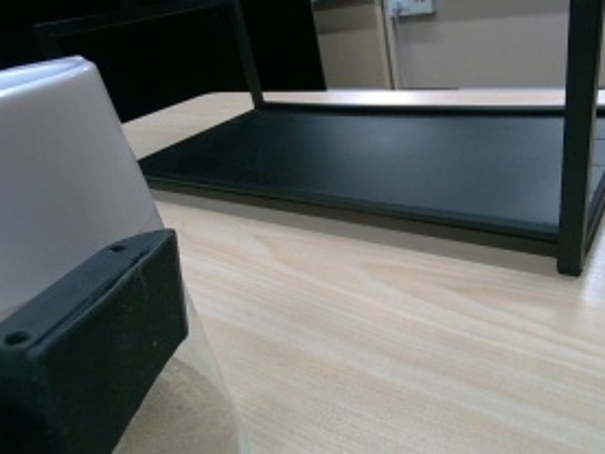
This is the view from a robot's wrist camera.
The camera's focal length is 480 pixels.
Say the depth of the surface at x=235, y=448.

roughly 0.101 meters

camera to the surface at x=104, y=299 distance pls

roughly 0.047 meters

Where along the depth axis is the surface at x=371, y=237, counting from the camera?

roughly 0.191 meters

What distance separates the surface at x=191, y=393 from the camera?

roughly 0.085 meters

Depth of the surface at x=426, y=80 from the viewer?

roughly 1.072 meters

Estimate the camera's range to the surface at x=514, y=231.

roughly 0.156 meters

